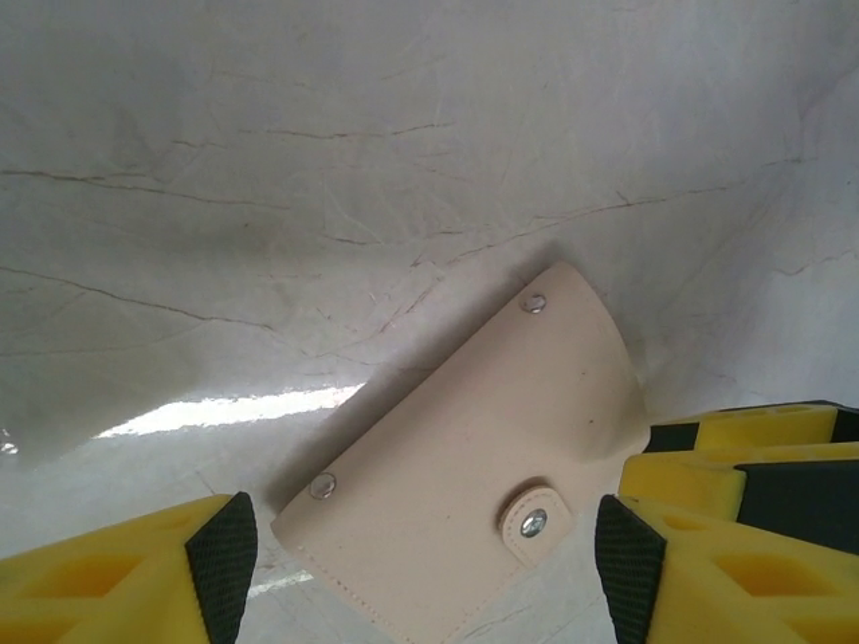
To grasp the metal rivet located at (x=536, y=303), the jaws have to slide right.
The remaining forward travel before the fingers are even with the metal rivet located at (x=536, y=303) is 6.2 cm.
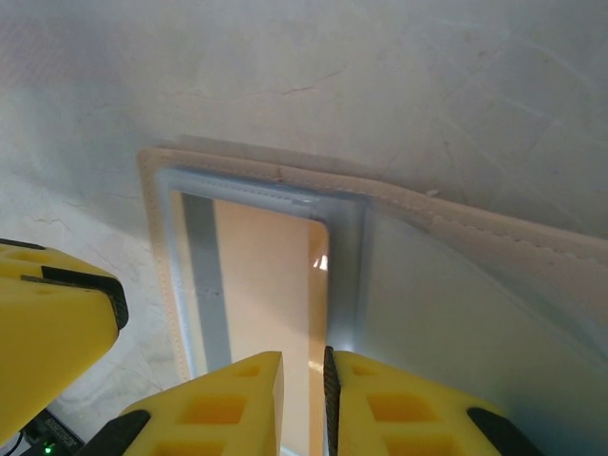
To grasp the yellow credit card located at (x=267, y=286), the jaws have to slide left.
The remaining forward travel before the fingers are even with the yellow credit card located at (x=267, y=286) is 2.1 cm.
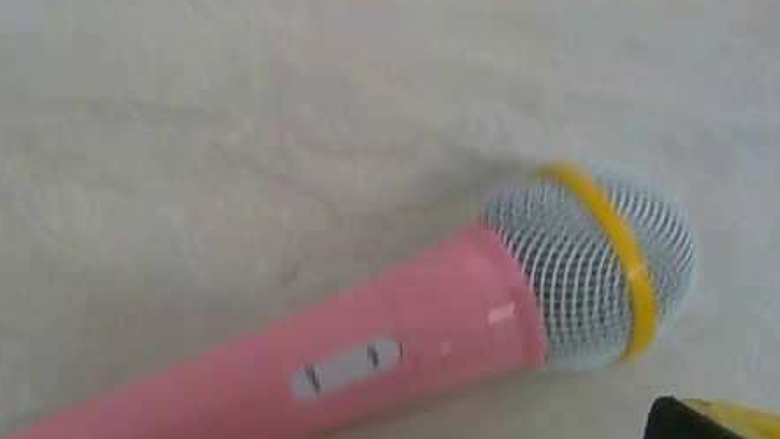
The remaining forward travel before the fingers are even with the pink toy microphone located at (x=274, y=385) is 5.0 cm.
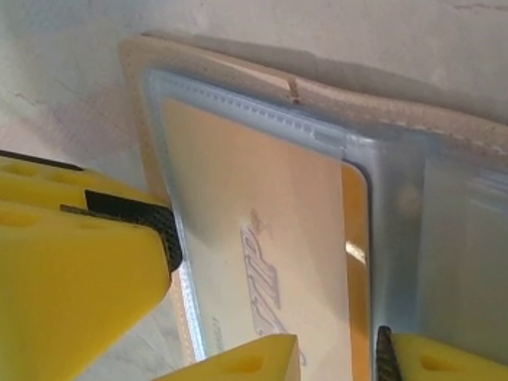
The remaining forward travel before the fingers are even with the yellow credit card located at (x=268, y=235) is 2.2 cm.
